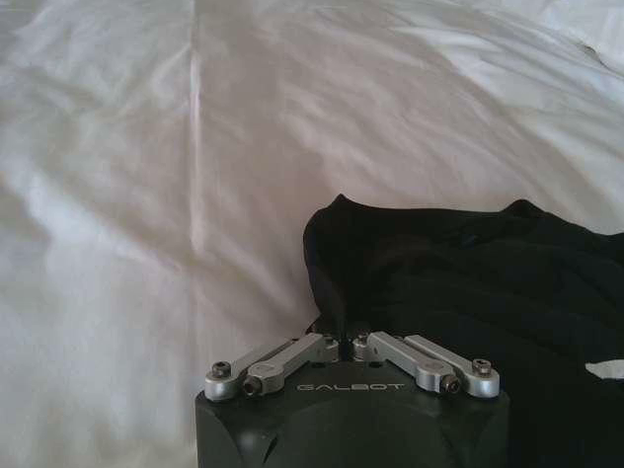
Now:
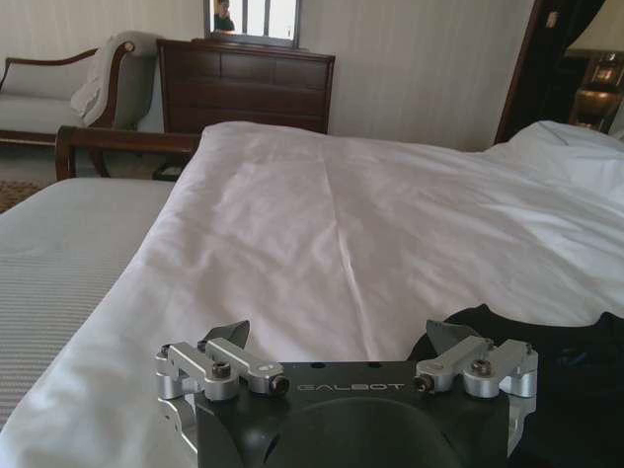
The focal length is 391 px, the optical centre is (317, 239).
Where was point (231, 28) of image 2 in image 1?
out of view
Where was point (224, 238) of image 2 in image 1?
[21, 71]
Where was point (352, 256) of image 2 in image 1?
[205, 86]
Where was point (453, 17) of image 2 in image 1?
out of view
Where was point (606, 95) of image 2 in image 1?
out of view
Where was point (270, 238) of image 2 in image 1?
[91, 69]
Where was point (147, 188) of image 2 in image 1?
out of view
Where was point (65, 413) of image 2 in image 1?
out of view
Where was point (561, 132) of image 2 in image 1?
out of view
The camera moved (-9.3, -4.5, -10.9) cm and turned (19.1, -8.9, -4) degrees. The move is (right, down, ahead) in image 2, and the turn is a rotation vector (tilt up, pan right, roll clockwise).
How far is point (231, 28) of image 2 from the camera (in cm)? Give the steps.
Same point in image 1: out of view, so can't triangulate
Estimated depth ≈ 285.7 cm
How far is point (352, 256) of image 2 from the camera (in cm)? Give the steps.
Same point in image 1: (205, 86)
Lens distortion: small
Corrected for the turn = (205, 86) rotated by (-19.1, 8.9, 4) degrees = (280, 221)
Disparity in x = 280 − 352 = -72 px
Pixels from centre = 280 − 317 = -37 px
Depth = (focal length × move right − pixels from centre × move ahead) / disparity = (391 × (-9.3) − (-37) × (-10.9)) / (-72) = (-3636.3 − 403.3) / (-72) = -4039.6 / (-72) = 56.1 cm
